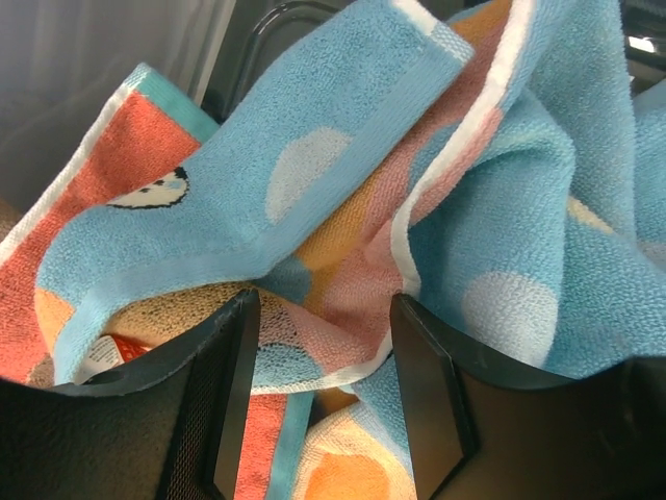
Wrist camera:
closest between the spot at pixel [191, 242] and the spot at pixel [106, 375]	the spot at pixel [106, 375]
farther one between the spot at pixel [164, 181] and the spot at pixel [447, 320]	the spot at pixel [164, 181]
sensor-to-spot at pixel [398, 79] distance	129 millimeters
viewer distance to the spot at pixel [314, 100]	142 millimeters
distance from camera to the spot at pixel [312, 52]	143 millimeters
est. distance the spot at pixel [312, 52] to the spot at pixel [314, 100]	18 millimeters
